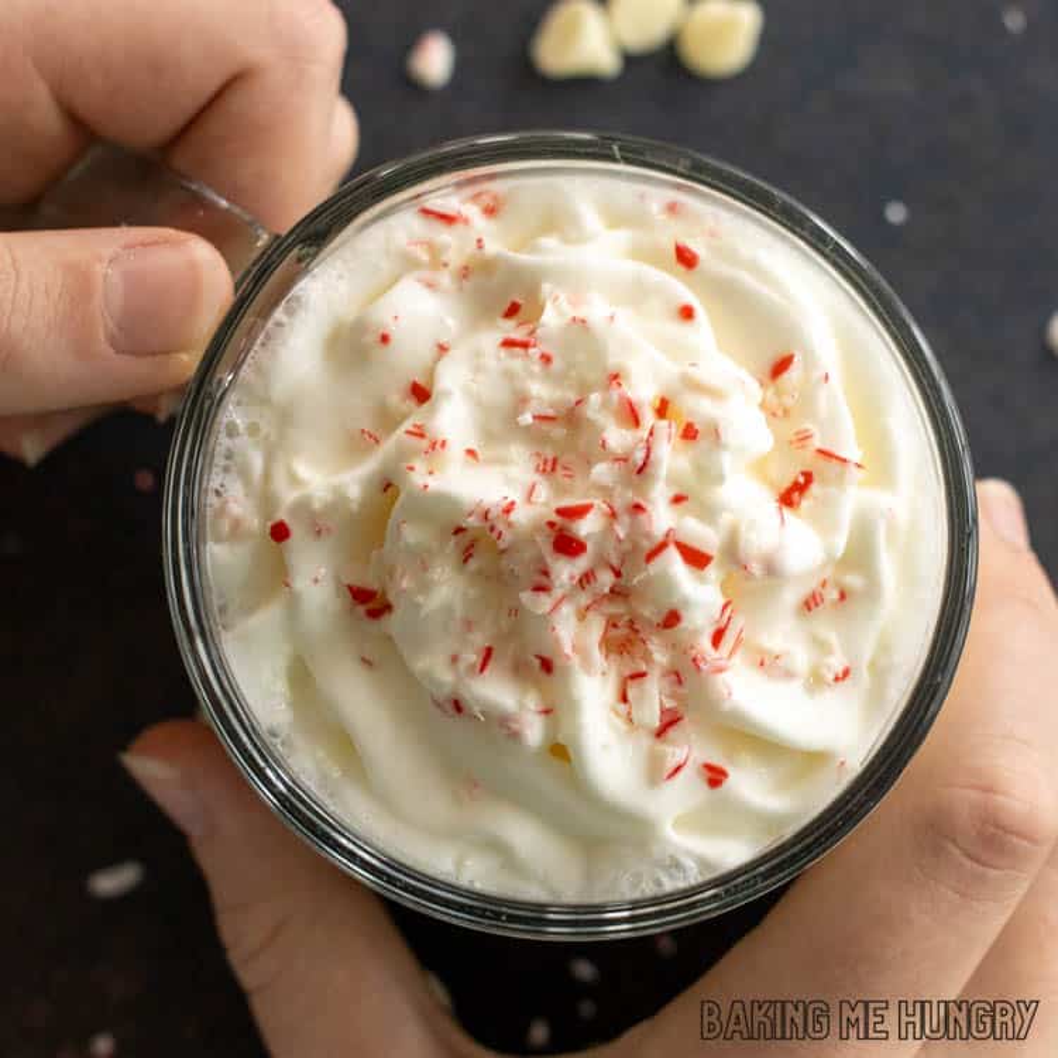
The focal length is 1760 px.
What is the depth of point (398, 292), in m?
0.175
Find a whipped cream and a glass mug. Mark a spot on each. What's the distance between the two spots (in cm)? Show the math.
Whipped cream: pixel (576, 533), depth: about 16.2 cm
Glass mug: pixel (239, 337), depth: about 18.5 cm
Offset across the image: about 4.1 cm
Depth offset = 18.5 - 16.2 = 2.3 cm
Straight-line distance = sqrt(offset across the image^2 + depth offset^2) = sqrt(4.1^2 + 2.3^2) = 4.7 cm
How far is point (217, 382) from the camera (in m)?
0.184
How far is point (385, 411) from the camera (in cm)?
17.5
